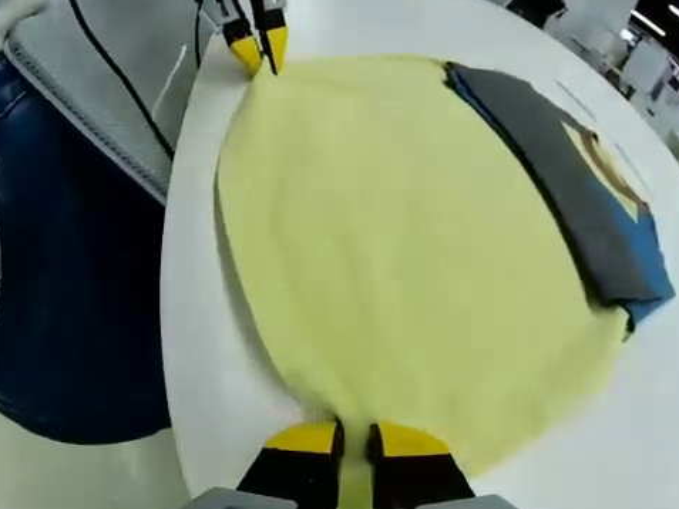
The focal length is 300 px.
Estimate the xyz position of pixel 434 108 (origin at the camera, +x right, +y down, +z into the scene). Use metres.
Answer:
(0.080, -0.128, 0.230)

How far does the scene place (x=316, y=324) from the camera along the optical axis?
0.13 m

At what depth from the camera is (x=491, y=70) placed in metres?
0.30

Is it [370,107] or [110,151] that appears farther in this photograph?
[370,107]

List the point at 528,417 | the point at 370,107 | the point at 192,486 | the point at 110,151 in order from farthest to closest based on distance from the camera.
the point at 370,107, the point at 110,151, the point at 528,417, the point at 192,486

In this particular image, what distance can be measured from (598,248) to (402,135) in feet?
0.57

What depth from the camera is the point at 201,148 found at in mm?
187

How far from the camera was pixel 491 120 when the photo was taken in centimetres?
23.3

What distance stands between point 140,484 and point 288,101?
1.23 meters

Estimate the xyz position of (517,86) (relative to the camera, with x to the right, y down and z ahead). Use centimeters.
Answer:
(22.2, -22.3, 29.3)

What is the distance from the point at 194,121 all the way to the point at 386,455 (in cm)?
24.8

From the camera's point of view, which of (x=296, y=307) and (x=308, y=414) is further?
(x=296, y=307)

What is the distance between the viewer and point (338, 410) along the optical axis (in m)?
0.11

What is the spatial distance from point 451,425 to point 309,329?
0.08 meters

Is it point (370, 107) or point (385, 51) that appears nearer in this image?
point (370, 107)

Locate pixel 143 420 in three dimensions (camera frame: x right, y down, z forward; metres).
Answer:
(-0.198, 0.158, 0.219)

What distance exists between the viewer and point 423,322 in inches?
5.35

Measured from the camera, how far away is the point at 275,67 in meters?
0.24

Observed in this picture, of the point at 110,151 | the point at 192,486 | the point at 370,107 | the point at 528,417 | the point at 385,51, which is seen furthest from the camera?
the point at 385,51

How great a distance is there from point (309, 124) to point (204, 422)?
7.63 inches

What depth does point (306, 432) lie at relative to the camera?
9.3 centimetres

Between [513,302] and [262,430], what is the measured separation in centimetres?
14.1

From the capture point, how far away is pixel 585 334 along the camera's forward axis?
0.447ft
